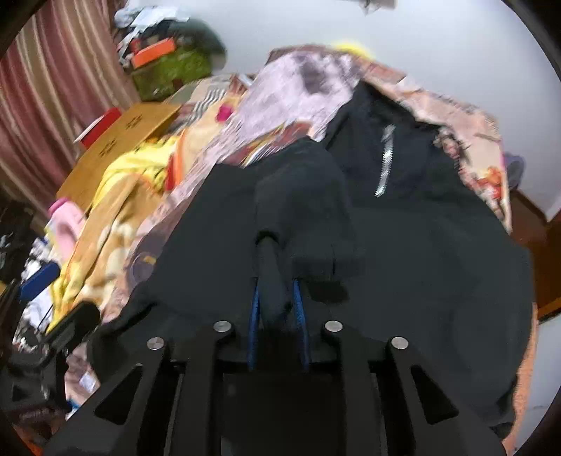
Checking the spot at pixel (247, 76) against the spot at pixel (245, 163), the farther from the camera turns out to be the spot at pixel (247, 76).
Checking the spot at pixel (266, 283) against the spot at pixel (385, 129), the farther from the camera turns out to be the spot at pixel (385, 129).
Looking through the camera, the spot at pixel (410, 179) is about 213 millimeters away.
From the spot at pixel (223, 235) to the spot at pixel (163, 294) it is 104 millimeters.
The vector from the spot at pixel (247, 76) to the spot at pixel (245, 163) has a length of 648 millimeters.
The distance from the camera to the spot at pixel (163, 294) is 227 millimeters.
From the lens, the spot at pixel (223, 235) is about 255 millimeters away.
